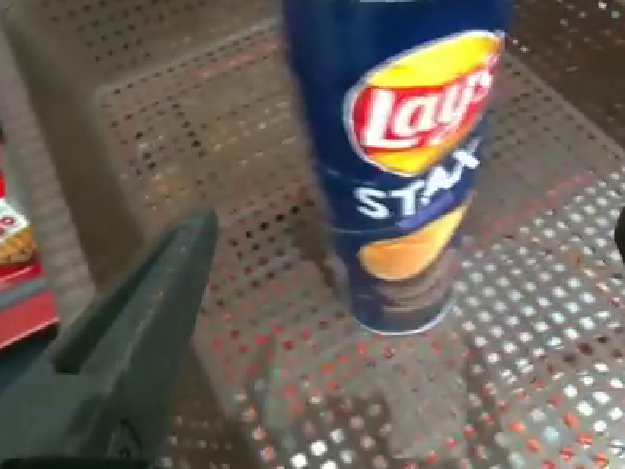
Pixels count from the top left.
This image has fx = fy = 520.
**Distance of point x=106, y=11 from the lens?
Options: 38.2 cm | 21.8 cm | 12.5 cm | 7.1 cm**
38.2 cm

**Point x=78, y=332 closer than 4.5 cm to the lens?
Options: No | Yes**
No

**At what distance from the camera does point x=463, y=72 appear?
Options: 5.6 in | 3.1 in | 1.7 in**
5.6 in

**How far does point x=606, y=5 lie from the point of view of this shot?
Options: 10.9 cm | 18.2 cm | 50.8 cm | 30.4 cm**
30.4 cm

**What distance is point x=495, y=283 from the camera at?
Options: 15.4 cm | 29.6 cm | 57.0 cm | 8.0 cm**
29.6 cm

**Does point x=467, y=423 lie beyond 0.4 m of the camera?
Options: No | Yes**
No

